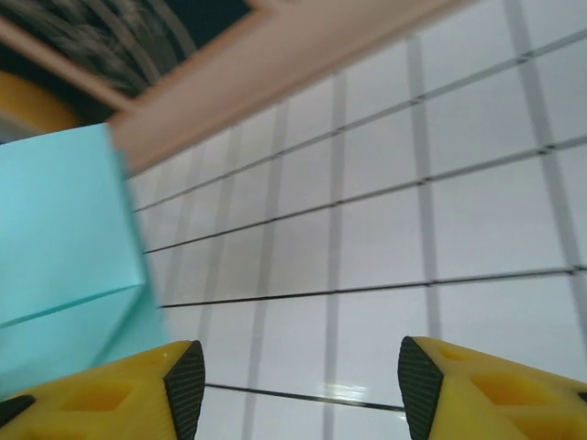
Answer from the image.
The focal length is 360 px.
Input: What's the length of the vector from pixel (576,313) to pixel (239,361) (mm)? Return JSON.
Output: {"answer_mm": 319}
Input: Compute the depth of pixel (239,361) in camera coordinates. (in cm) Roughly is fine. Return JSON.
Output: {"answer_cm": 41}
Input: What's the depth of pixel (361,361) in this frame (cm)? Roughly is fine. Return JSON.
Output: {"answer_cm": 32}
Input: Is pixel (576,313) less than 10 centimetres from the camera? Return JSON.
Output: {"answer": false}
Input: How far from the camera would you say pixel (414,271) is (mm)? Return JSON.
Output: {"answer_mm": 322}
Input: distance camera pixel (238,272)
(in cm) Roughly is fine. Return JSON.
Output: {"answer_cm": 47}
